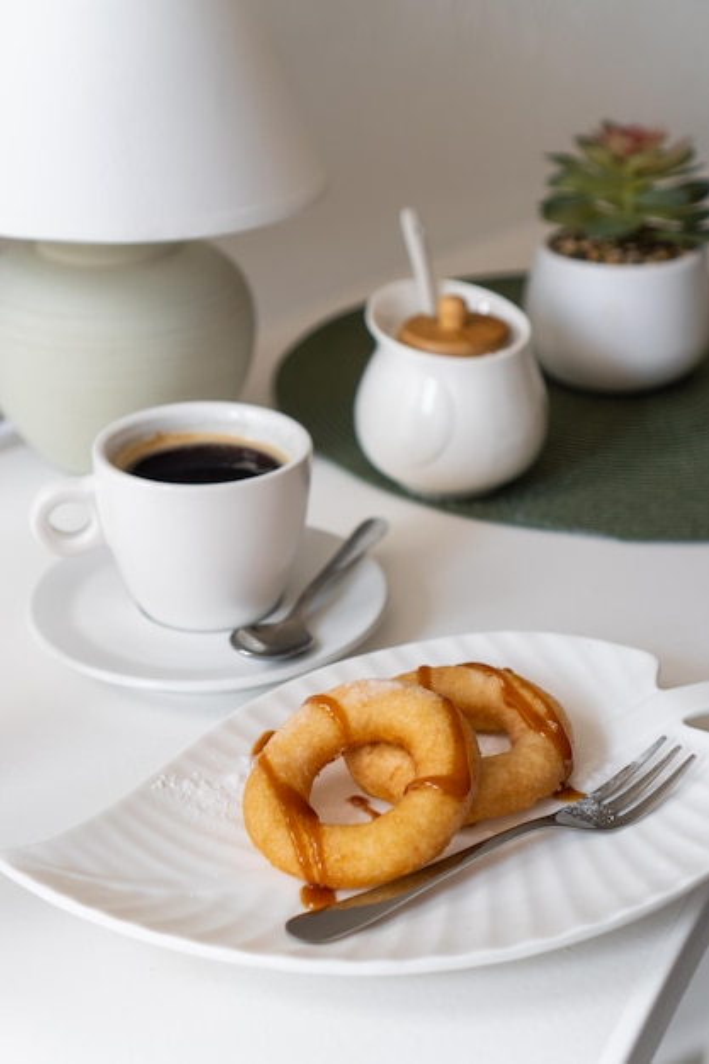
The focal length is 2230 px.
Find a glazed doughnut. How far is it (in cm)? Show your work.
Position in the image: (385, 831)
Opposite edges: (254, 842), (468, 730)
Size in pixels = √((468 − 254)² + (842 − 730)²) = 242 px
Real size ≈ 8.6 cm
Distance from the camera = focal length × real size ÷ size in pixels = 2230 × 8.6 ÷ 242 = 79.2 cm
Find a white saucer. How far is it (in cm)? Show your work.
Position in the image: (189, 658)
Opposite edges: (33, 631), (376, 621)
Size in pixels = √((376 − 33)² + (631 − 621)²) = 343 px
Real size ≈ 14.3 cm
Distance from the camera = focal length × real size ÷ size in pixels = 2230 × 14.3 ÷ 343 = 93.0 cm
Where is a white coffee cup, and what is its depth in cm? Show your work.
Position in the image: (191, 520)
Opposite edges: (31, 514), (303, 514)
Size in pixels = 303 − 31 = 272 px
Real size ≈ 11.2 cm
Distance from the camera = focal length × real size ÷ size in pixels = 2230 × 11.2 ÷ 272 = 91.8 cm
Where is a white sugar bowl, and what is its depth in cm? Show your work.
Position in the image: (449, 398)
Opposite edges: (397, 281), (490, 490)
Size in pixels = √((490 − 397)² + (490 − 281)²) = 229 px
Real size ≈ 10.8 cm
Distance from the camera = focal length × real size ÷ size in pixels = 2230 × 10.8 ÷ 229 = 105.2 cm
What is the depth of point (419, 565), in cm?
101.8
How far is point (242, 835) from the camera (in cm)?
80.1
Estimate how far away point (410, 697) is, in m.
0.812
